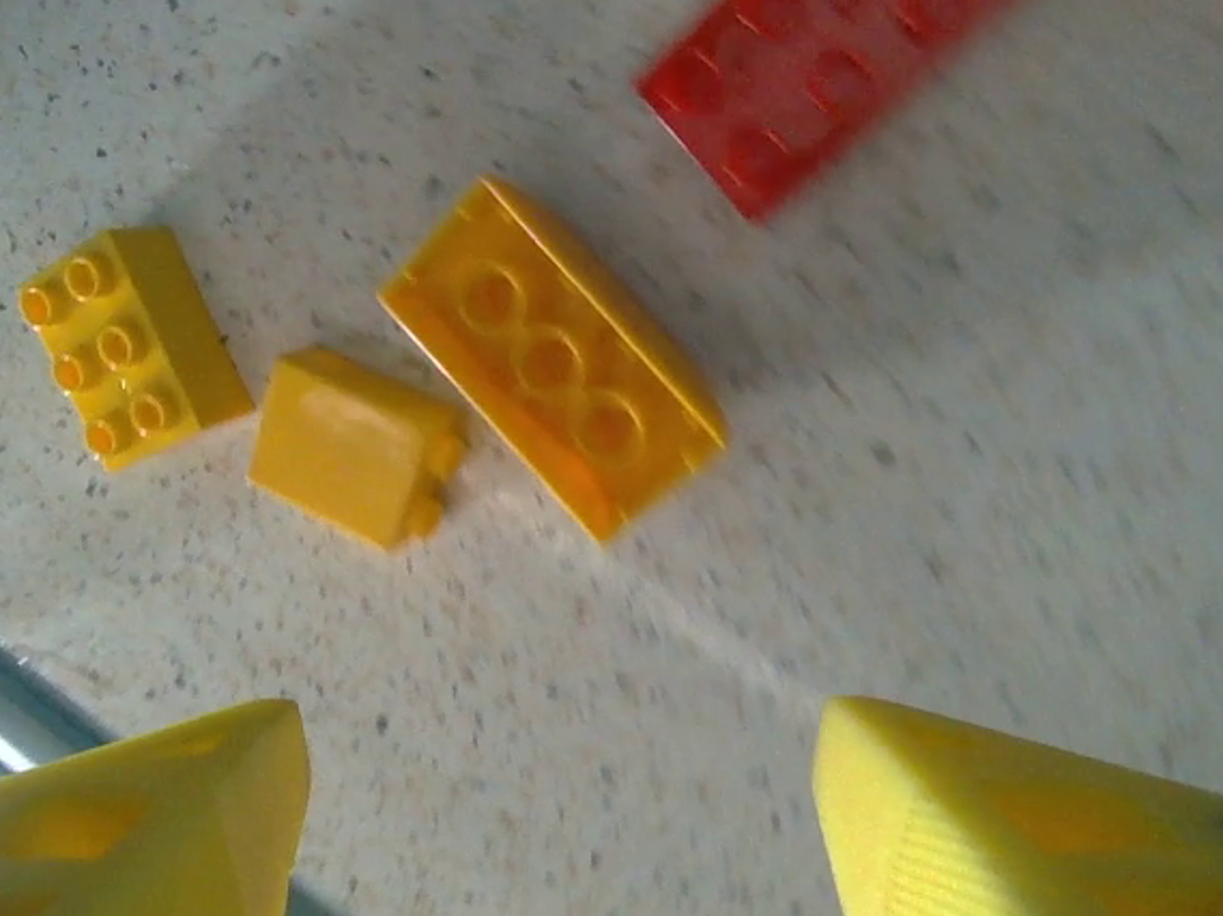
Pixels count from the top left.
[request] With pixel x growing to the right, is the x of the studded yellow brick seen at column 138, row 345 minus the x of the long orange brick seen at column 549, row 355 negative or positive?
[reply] Negative
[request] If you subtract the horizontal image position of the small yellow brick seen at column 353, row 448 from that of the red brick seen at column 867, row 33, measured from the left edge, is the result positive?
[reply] Yes
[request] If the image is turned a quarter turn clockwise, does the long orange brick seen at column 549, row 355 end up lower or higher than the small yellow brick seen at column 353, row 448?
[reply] Lower
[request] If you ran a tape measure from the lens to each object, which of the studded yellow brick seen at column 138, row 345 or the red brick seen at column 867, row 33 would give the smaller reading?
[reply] The red brick
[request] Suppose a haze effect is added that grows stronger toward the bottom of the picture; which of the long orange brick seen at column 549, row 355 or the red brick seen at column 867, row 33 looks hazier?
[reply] The long orange brick
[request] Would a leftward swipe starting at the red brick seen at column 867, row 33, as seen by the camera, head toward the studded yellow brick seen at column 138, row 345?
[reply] Yes
